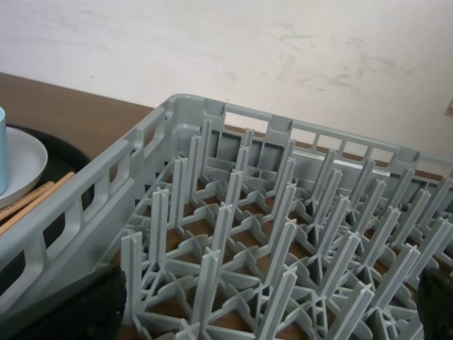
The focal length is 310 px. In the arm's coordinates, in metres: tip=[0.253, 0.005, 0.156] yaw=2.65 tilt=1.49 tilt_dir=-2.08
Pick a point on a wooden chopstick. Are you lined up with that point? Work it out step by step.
Wooden chopstick: pixel (24, 201)
Where the gripper would land if it went straight down: below the image
Gap right in the image ≈ -0.224 m
Gap up in the image ≈ 0.187 m
Image right, in the arm's axes = (cos(yaw), sin(yaw)) = (cos(2.65), sin(2.65)) = (-0.882, 0.472)
Image up, in the arm's axes = (-sin(yaw), cos(yaw)) = (-0.472, -0.882)
Move = gap right × image right + gap up × image up = -0.224 × (-0.882, 0.472) + 0.187 × (-0.472, -0.882) = (0.109, -0.271) m
New position = tip + move = (0.253, 0.005) + (0.109, -0.271) = (0.362, -0.266) m
Length of the move = √(0.109² + (-0.271)²) = 0.292 m
Lined up (within 0.02 m)? 0.292 ≥ 0.02, so no
